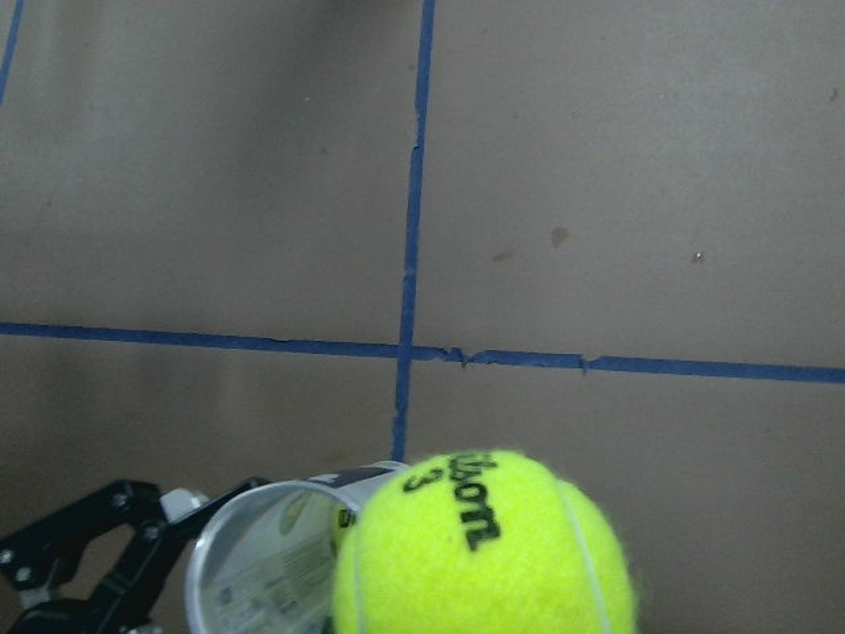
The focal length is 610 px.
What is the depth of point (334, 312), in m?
0.463
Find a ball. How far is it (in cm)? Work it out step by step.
Pixel: (473, 542)
Endpoints: (343, 542), (618, 542)
Size in pixels = 618 - 343 = 275 px
Actual size ~ 6.5 cm
Depth = focal length * actual size / size in pixels = 610 * 6.5 / 275 = 14.4 cm
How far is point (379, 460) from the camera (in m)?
0.436
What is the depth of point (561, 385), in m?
0.424
